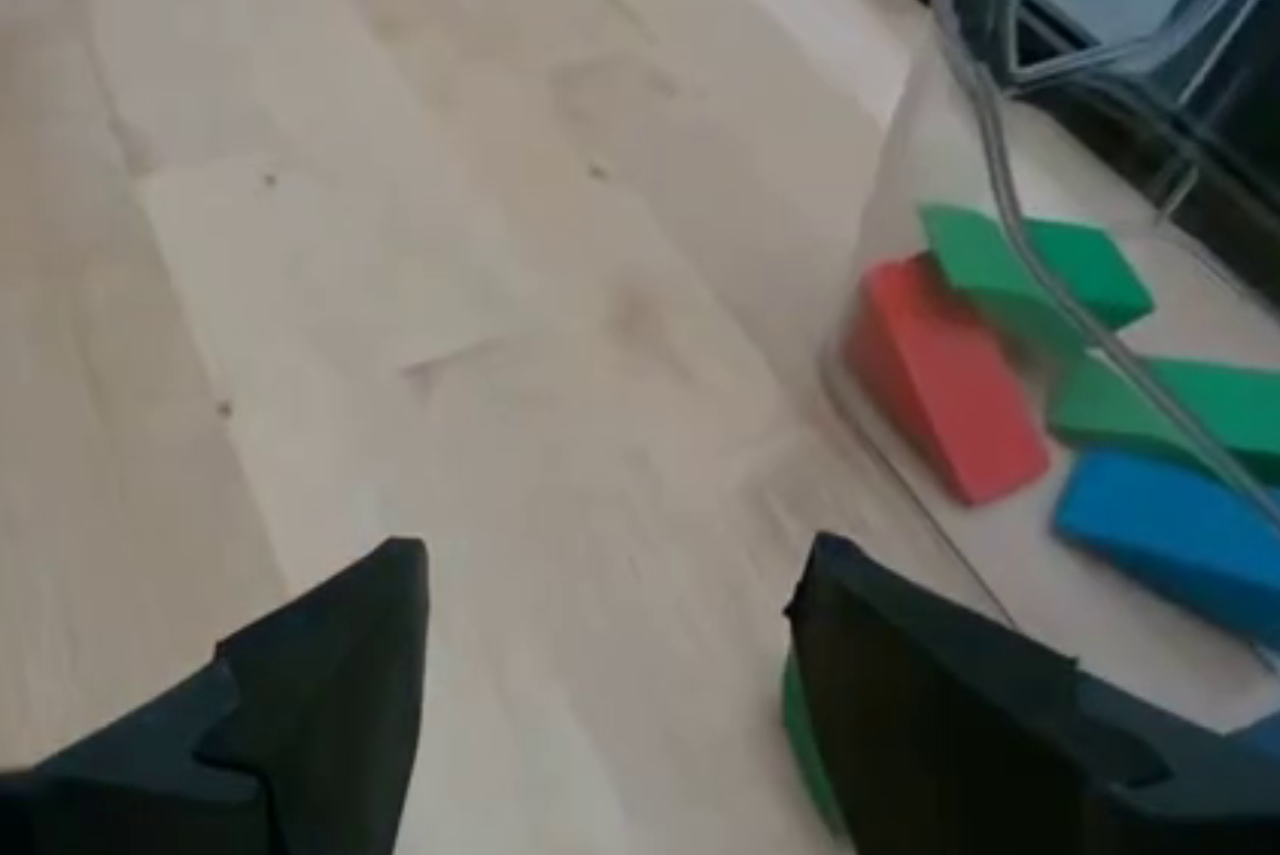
> Quick one: is the red block at column 922, row 348 under 1 centimeter wide?
no
> From end to end, how long is the red block at column 922, row 348? Answer in a sentence.
Physically, the red block at column 922, row 348 is about 6.5 centimeters in length.
> Depth estimate for the blue block at column 1150, row 515, please. Answer in a sentence.
By my estimate, the blue block at column 1150, row 515 is 23.9 centimeters from the camera.
> How far from the camera would you say the red block at column 922, row 348 is? Answer in a sentence.
Relative to the camera, the red block at column 922, row 348 sits at a depth of 25.3 centimeters.
